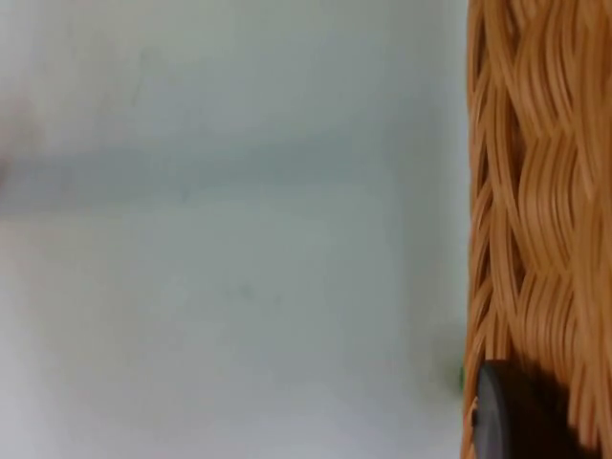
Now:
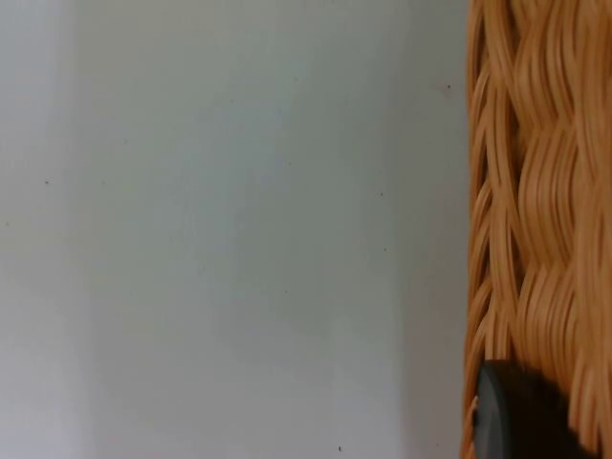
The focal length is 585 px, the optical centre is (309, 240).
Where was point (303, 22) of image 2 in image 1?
[18, 288]
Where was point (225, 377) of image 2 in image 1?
out of view
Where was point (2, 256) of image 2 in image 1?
out of view
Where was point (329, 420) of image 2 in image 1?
out of view
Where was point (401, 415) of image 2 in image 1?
out of view
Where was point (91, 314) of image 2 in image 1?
out of view
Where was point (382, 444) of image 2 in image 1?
out of view
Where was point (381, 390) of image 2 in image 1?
out of view
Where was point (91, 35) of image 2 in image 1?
out of view
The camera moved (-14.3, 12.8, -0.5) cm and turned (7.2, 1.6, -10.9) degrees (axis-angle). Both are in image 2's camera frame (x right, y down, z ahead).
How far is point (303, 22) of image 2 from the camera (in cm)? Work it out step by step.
Match in image 1: (18, 288)
Lens distortion: small
Without the rotation = (18, 288) rotated by (-7.2, -1.6, 10.9) degrees = (-17, 304)
Parallax in x = -17 - 303 = -320 px
Pixels from centre = -17 - 309 = -326 px
Depth = (focal length * move right - pixels from centre * move ahead) / parallax = (585 * (-14.3) - (-326) * (-0.5)) / (-320) = (-8365.5 - 163) / (-320) = -8528.5 / (-320) = 26.7 cm
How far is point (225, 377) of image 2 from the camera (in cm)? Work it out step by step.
Match in image 1: out of view, so can't triangulate
Depth by eye ~ 24.3 cm
